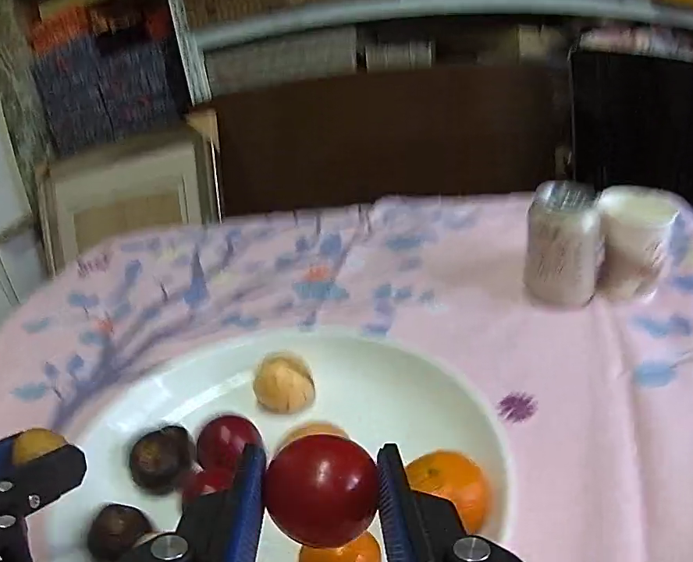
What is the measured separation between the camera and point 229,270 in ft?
1.712

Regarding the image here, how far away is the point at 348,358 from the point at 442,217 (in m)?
0.291

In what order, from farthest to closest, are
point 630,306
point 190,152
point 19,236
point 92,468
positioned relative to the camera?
1. point 19,236
2. point 190,152
3. point 630,306
4. point 92,468

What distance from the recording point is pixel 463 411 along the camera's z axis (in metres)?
0.260

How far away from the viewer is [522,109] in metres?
1.009

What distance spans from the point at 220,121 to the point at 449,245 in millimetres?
868

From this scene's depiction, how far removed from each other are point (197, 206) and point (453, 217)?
2.721ft

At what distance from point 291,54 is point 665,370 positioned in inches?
43.29

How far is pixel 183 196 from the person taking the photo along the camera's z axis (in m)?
1.198

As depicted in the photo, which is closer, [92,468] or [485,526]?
[485,526]

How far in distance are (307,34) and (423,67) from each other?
0.992ft

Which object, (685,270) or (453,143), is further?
(453,143)

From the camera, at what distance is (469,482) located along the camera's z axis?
0.199m

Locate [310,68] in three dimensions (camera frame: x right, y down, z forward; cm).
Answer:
(-8.5, -53.7, 112.2)

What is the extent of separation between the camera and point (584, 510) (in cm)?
21.5

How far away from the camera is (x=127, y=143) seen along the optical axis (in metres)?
1.249

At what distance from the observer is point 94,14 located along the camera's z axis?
1.212m

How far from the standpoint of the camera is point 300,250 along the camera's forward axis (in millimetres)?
532

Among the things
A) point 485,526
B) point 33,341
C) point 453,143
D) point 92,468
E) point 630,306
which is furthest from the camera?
point 453,143

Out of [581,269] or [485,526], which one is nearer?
[485,526]

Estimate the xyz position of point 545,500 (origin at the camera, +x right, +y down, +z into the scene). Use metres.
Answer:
(0.111, 0.117, 0.228)

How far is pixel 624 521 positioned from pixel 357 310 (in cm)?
27.6

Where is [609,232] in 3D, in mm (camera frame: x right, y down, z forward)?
(218, -45, 357)
